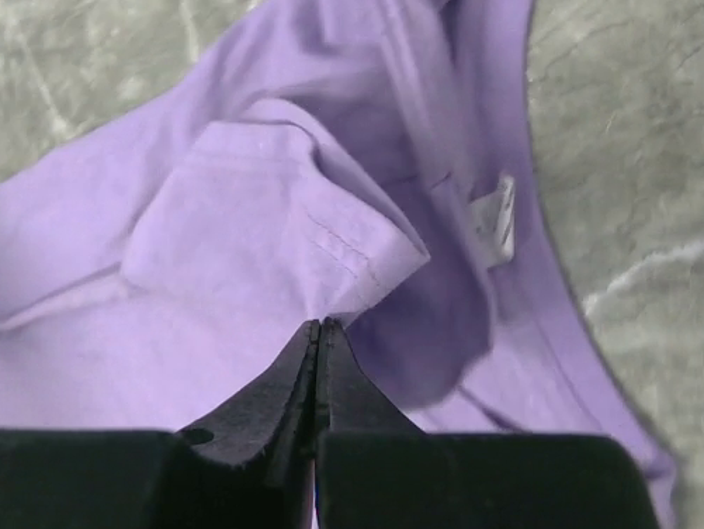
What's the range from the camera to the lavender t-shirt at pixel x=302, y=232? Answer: around 21.0 cm
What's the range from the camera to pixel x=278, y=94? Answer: around 21.3 cm
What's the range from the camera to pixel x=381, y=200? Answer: around 18.2 cm
